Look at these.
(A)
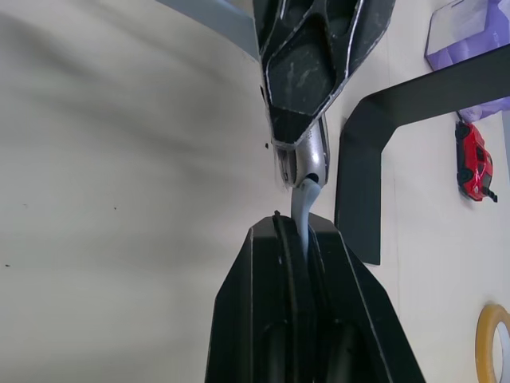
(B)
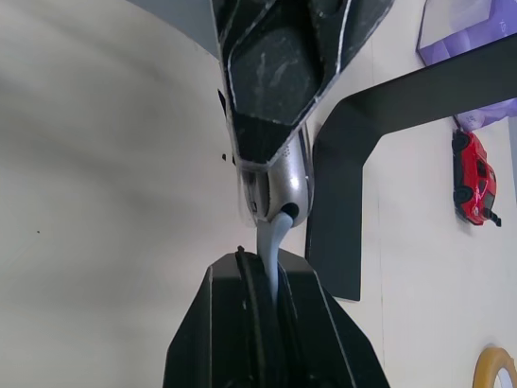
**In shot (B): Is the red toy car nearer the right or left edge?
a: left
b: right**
b

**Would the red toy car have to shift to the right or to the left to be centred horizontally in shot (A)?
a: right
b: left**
b

